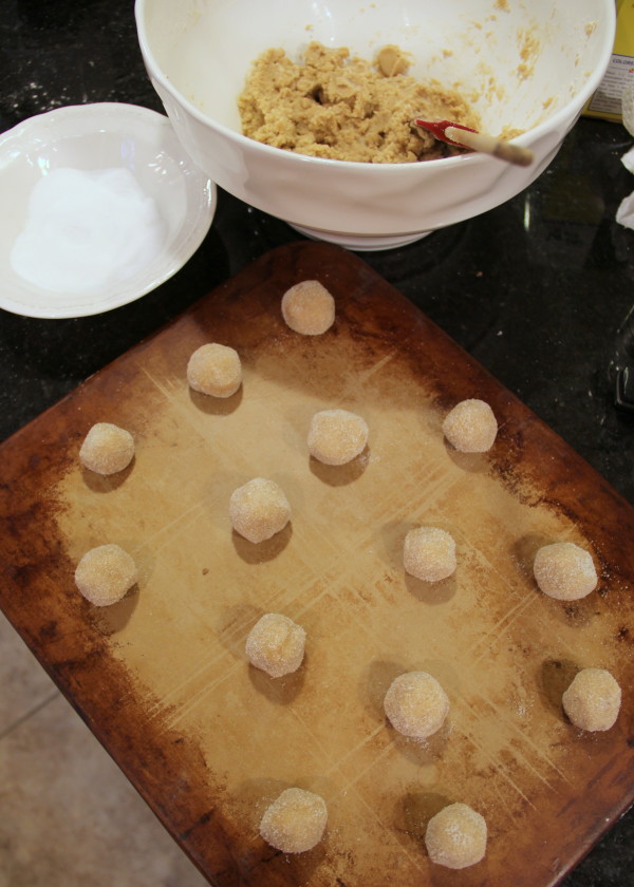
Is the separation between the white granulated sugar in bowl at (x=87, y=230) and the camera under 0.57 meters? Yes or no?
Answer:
No
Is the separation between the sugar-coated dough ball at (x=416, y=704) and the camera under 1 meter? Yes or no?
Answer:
Yes
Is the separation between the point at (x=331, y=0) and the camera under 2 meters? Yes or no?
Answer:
Yes
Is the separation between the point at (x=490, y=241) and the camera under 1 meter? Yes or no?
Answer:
Yes
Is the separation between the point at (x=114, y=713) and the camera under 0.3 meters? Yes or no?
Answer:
No
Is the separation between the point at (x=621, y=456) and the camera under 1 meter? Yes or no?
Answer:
Yes
